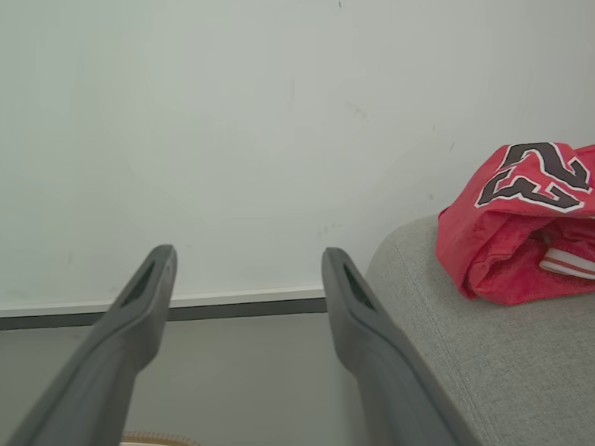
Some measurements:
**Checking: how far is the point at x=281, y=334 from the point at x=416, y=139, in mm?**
468 mm

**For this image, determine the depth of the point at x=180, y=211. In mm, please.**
722 mm

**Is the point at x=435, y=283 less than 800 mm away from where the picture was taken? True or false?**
true

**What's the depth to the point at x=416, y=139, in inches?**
26 in

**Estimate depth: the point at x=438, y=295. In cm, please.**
36 cm

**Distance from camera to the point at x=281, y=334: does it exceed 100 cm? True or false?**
false

